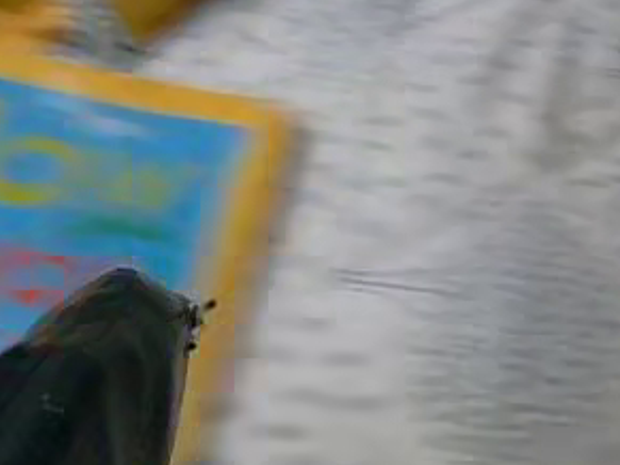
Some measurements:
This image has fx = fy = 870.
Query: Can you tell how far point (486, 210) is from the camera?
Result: Approx. 296 millimeters.
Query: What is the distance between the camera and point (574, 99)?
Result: Approx. 336 millimeters.
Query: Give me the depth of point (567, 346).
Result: Approx. 255 millimeters.
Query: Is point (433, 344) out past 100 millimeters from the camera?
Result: Yes.
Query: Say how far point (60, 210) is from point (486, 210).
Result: Approx. 143 millimeters.
